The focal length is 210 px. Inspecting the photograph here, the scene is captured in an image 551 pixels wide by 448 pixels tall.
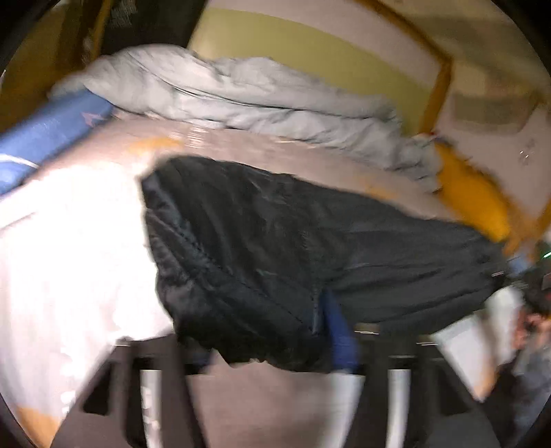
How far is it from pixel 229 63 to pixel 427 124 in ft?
4.322

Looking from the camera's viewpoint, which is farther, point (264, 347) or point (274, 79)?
point (274, 79)

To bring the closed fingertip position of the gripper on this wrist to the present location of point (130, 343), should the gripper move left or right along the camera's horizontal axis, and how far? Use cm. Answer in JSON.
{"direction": "left", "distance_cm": 6.3}

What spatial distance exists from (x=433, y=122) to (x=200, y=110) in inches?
57.76

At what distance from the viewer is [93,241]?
0.573ft

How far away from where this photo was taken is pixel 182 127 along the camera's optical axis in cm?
53.1

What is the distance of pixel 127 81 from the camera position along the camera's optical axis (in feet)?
1.487

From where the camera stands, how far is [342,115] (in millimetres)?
697

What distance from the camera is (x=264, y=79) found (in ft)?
1.905

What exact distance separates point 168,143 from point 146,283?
39.2cm

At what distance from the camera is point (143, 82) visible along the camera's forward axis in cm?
48.6

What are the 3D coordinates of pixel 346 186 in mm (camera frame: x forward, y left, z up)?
(491, -173, 113)

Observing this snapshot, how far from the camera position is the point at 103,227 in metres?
0.194

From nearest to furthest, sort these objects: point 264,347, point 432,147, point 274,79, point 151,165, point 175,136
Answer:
1. point 264,347
2. point 151,165
3. point 175,136
4. point 274,79
5. point 432,147

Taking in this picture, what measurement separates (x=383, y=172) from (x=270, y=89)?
0.513 meters

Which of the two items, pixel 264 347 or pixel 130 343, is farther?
pixel 264 347

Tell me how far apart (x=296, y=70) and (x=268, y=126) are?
0.294 metres

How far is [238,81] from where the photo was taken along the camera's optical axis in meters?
0.552

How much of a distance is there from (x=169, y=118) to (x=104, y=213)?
1.733 feet

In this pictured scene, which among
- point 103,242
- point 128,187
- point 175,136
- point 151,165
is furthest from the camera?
point 175,136

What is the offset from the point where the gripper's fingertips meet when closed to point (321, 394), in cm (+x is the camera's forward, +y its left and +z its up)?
(0.4, -3.9, -10.0)

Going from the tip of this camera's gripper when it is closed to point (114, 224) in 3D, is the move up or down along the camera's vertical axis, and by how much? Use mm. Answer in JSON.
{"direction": "up", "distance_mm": 44}

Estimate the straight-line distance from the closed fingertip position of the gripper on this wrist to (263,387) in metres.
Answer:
0.084

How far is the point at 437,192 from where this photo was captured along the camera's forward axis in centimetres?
82.5

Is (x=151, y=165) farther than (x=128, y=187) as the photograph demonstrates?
Yes

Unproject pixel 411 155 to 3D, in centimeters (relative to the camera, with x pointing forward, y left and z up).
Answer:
(82.9, -66.0, 37.5)

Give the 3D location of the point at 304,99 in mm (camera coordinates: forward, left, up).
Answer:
(616, -100, 453)
